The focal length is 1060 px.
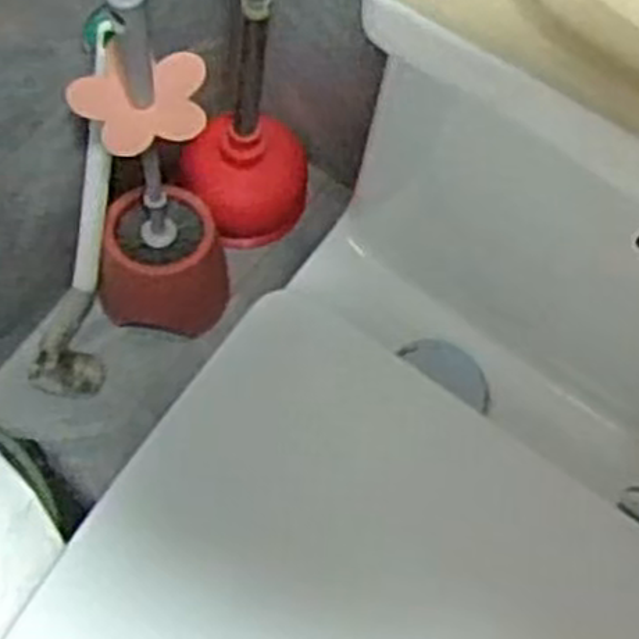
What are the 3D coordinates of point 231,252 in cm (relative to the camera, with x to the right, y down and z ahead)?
(-9.1, -7.0, 109.6)

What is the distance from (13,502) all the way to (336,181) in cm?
51.2

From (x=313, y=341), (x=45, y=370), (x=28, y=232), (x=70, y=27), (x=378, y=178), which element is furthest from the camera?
(x=45, y=370)

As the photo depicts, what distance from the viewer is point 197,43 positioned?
99.3cm

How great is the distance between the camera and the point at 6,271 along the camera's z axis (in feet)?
3.122

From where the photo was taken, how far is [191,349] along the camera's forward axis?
3.550 ft

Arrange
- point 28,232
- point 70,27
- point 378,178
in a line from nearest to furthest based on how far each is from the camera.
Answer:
point 378,178 < point 70,27 < point 28,232

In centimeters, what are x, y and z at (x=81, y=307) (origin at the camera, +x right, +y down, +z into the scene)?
(-23.4, -1.2, 105.3)

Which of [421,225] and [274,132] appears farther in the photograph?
[274,132]

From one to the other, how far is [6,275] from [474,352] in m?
0.475

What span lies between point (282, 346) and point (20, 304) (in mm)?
493

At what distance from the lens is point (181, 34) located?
97.1 centimetres

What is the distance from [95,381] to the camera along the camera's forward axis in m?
1.046

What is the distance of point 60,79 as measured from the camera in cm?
79.6

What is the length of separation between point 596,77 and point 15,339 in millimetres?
832

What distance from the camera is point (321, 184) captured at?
1.116 m

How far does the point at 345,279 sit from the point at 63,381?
1.458 feet

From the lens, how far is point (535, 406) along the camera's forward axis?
0.666 m

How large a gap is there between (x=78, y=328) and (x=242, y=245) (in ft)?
0.601

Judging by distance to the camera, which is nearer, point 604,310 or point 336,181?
point 604,310

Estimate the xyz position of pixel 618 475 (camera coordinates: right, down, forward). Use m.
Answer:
(0.183, 0.095, 0.647)

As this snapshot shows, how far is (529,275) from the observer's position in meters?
0.677
